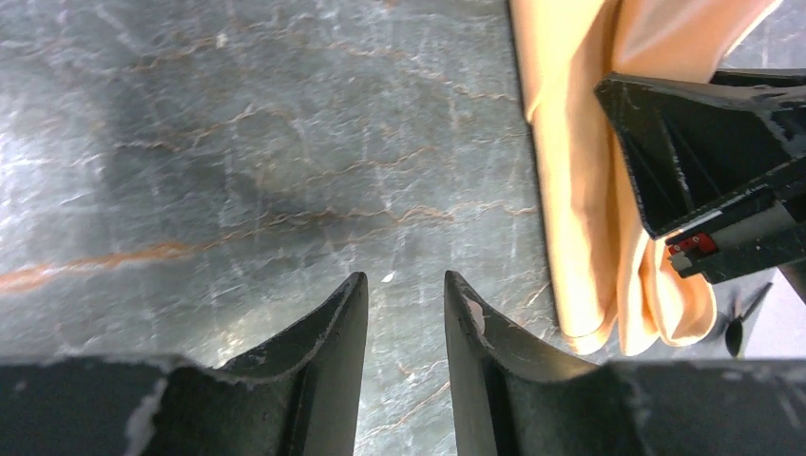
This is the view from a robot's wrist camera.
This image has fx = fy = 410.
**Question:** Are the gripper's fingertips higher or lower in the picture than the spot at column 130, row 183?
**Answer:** In the picture, the gripper's fingertips appear lower than the spot at column 130, row 183.

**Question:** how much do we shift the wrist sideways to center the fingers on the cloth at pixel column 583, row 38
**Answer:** I'd say 8.3 cm to the right.

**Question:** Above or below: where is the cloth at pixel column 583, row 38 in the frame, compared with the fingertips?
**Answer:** The cloth at pixel column 583, row 38 appears above the fingertips in the frame.

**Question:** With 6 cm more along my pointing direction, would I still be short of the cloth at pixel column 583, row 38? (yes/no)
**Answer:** Yes

